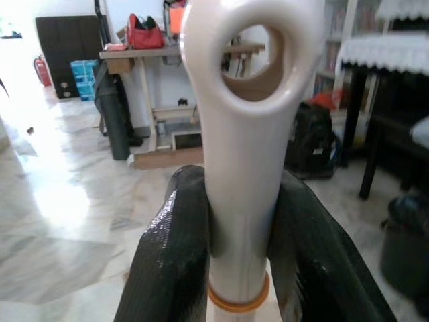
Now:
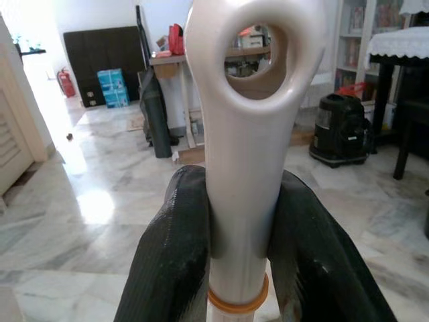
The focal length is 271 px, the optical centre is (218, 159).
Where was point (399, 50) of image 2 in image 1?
[369, 58]
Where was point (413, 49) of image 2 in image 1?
[384, 58]
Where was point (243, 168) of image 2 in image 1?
moved
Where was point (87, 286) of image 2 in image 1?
out of view
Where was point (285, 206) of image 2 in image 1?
on the gripper
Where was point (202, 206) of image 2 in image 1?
on the gripper
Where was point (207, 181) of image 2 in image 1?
on the gripper
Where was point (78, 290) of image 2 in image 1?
out of view
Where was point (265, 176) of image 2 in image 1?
on the gripper
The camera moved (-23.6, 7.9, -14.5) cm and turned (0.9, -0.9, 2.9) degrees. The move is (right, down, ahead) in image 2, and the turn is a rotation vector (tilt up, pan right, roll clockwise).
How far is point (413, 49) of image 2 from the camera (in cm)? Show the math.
In image 1: (384, 58)
Lens distortion: small
Without the rotation = (384, 58) rotated by (-0.9, 0.9, -2.9) degrees = (384, 53)
Parallax in x = 384 - 413 = -29 px
Pixels from centre = 384 - 218 = 166 px
Depth = (focal length × move right - pixels from centre × move ahead) / parallax = (271 × (-23.6) - 166 × (-14.5)) / (-29) = (-6395.6 - (-2407)) / (-29) = -3988.6 / (-29) = 137.5 cm
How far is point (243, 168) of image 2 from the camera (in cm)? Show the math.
In image 1: it moved, so can't triangulate
Estimated depth ≈ 6.4 cm
